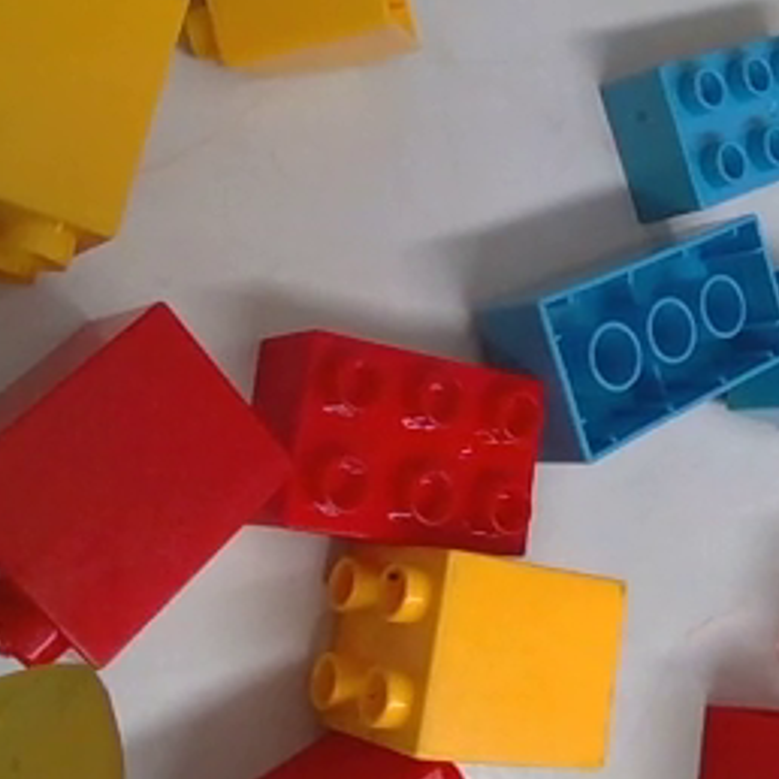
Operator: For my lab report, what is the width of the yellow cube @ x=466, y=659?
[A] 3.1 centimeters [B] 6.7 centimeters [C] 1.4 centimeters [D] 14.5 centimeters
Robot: [A] 3.1 centimeters
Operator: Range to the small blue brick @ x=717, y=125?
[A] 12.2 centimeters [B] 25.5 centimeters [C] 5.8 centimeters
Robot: [B] 25.5 centimeters
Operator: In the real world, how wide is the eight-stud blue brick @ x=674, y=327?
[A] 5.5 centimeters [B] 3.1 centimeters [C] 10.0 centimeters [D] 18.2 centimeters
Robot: [B] 3.1 centimeters
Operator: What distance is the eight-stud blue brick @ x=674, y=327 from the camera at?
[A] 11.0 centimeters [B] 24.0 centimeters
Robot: [B] 24.0 centimeters
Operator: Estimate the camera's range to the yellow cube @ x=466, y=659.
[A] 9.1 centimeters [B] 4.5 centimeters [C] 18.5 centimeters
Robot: [C] 18.5 centimeters
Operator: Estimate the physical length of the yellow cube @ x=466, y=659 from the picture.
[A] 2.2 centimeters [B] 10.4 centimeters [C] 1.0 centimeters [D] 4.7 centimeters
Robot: [D] 4.7 centimeters
